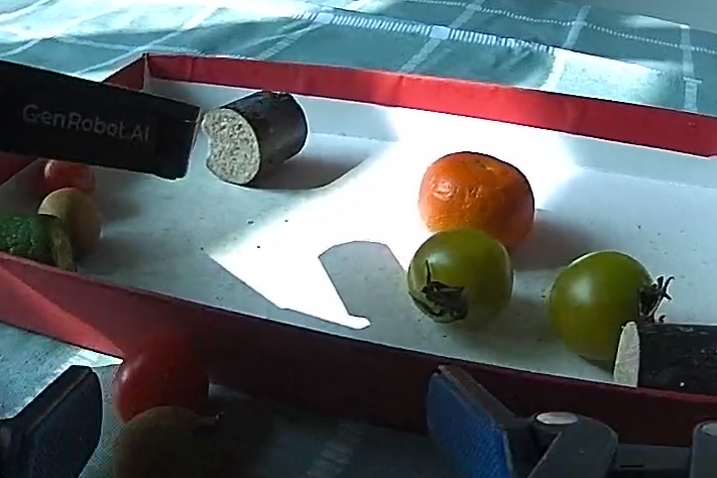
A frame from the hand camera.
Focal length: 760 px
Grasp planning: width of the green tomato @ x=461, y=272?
33 millimeters
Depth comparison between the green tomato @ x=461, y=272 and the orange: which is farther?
the orange
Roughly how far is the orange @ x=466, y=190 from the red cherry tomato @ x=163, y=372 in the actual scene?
127 millimeters
